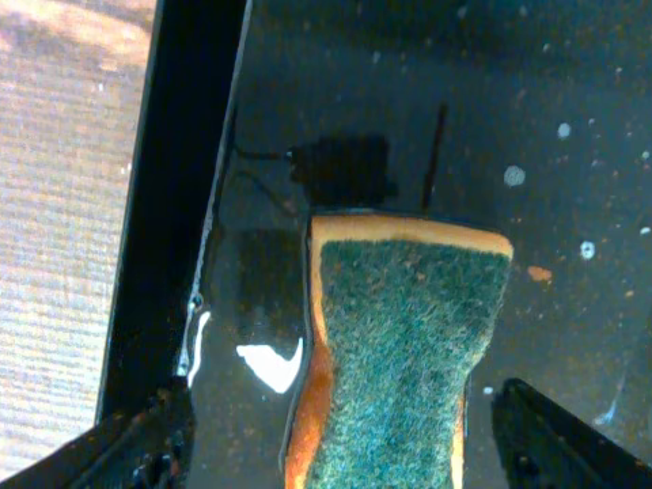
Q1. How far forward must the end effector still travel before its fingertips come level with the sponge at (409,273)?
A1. 2.7 centimeters.

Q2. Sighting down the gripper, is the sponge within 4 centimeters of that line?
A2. yes

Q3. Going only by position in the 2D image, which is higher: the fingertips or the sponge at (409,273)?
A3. The sponge at (409,273).

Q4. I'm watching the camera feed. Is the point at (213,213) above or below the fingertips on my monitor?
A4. Above.

